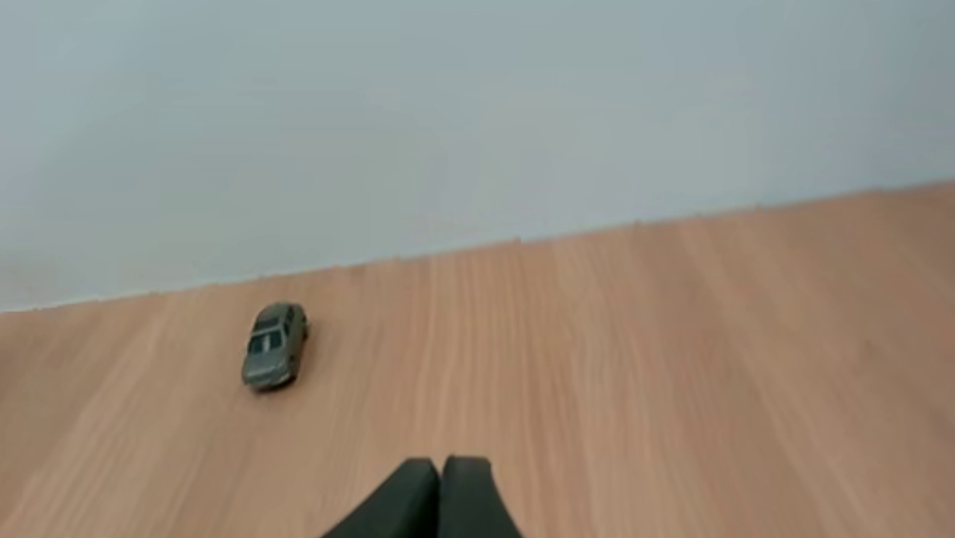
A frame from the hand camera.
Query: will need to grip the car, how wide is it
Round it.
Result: 3 centimeters
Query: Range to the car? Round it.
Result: 40 centimeters
